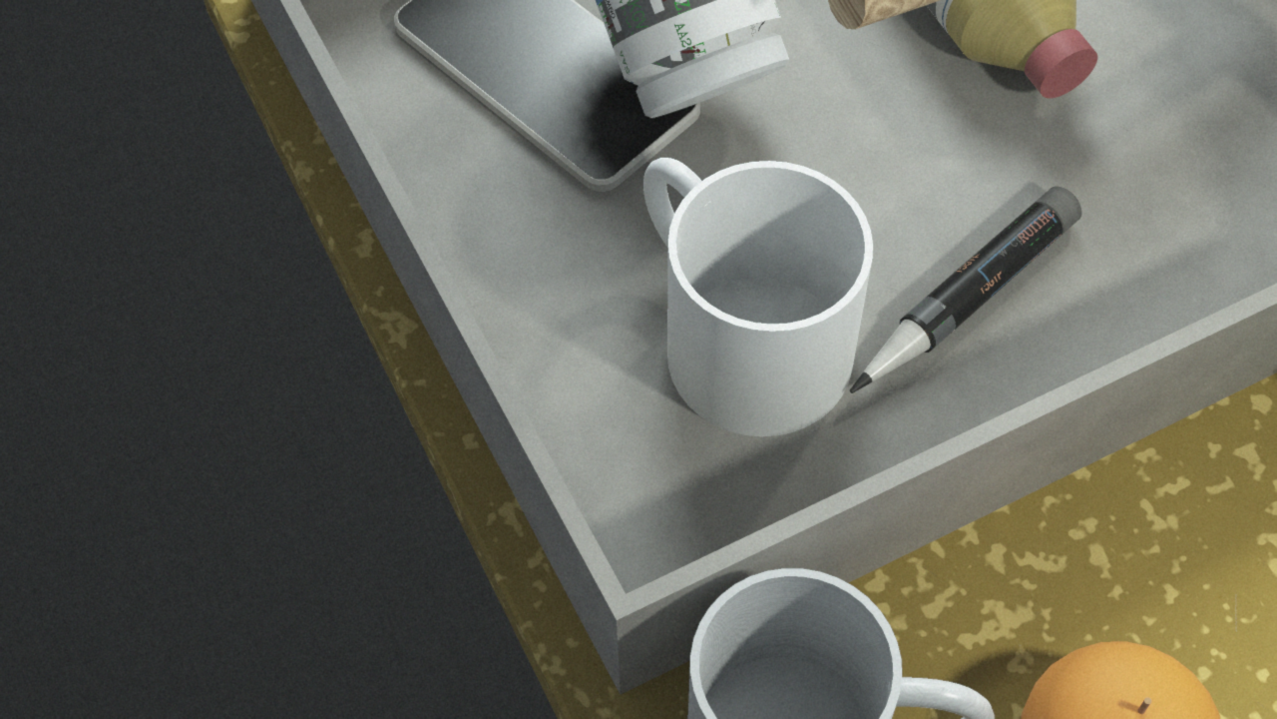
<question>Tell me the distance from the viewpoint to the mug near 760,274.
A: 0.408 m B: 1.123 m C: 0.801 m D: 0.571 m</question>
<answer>C: 0.801 m</answer>
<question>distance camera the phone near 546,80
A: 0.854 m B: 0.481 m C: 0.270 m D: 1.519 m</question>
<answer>A: 0.854 m</answer>
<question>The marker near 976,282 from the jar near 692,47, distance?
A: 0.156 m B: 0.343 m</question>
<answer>A: 0.156 m</answer>
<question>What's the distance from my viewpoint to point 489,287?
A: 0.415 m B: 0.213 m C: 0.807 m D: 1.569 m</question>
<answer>C: 0.807 m</answer>
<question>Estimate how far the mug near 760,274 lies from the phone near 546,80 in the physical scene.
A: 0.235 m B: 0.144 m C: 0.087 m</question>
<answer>B: 0.144 m</answer>
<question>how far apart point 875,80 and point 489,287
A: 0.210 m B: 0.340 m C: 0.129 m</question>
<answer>A: 0.210 m</answer>
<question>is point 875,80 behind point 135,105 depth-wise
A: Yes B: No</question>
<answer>B: No</answer>
